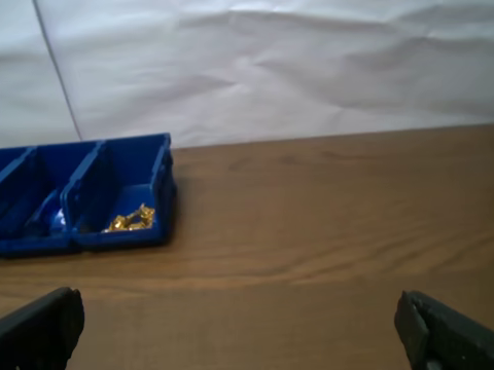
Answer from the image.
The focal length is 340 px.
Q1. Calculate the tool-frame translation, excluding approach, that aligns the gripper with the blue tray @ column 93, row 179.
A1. Left by 7.7 inches, then down by 4.6 inches.

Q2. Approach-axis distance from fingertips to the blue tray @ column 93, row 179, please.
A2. 11.9 inches.

